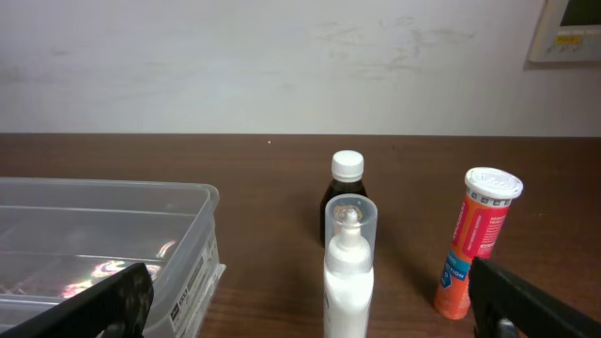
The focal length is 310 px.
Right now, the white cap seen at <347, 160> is 21 cm from the gripper tips.
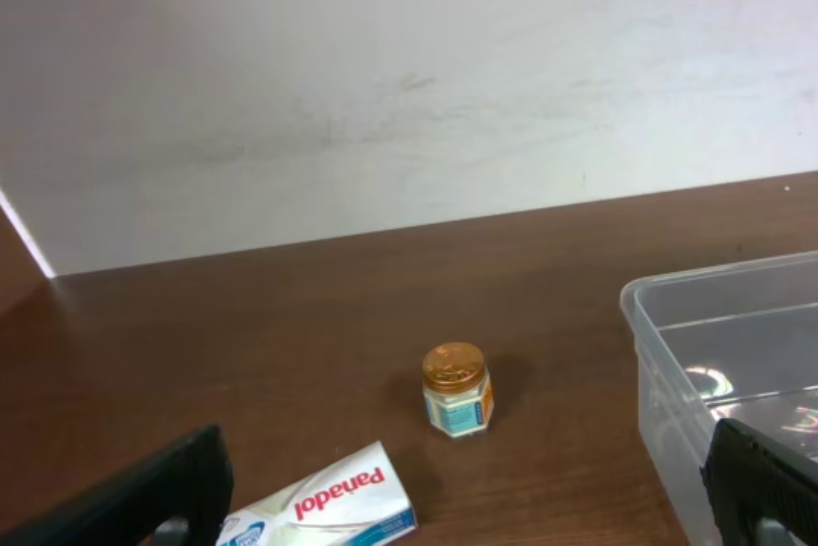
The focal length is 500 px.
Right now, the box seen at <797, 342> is 28 cm from the gripper tips.
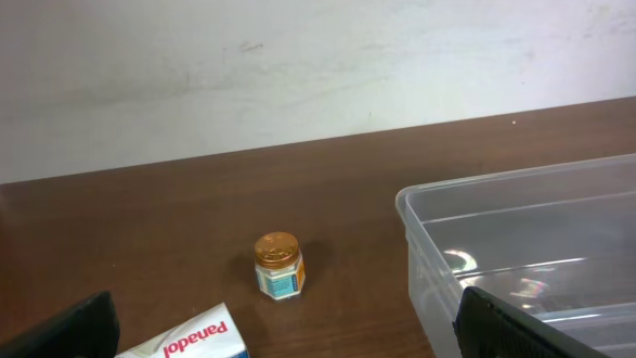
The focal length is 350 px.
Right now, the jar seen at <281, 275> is 22 cm from the gripper tips.
